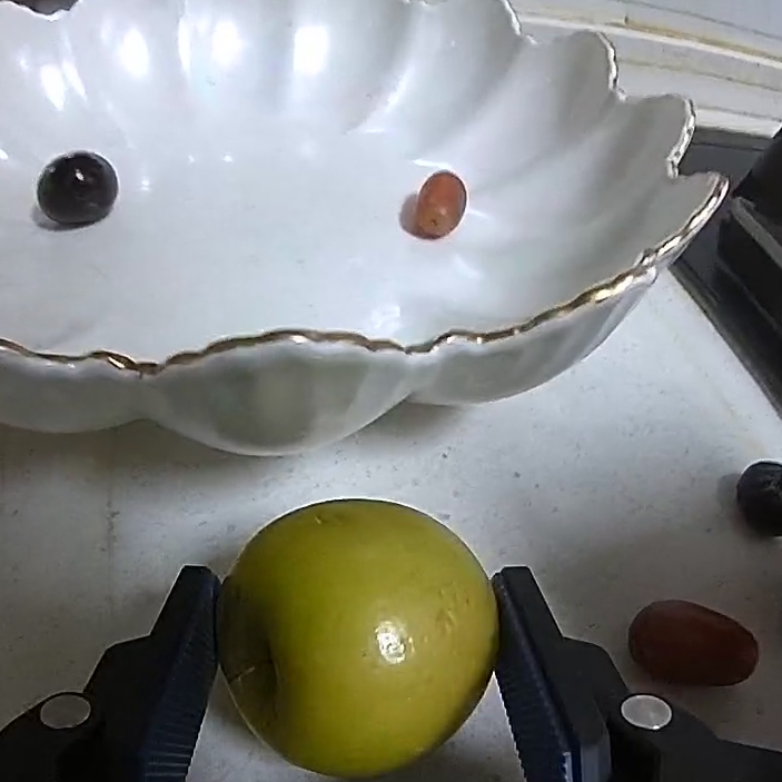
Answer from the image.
What's the actual width across the green fruit @ (358,617)?
=> around 1.7 inches
Give me the range from the camera to the white scalloped bowl @ (253,302).
=> around 7.9 inches
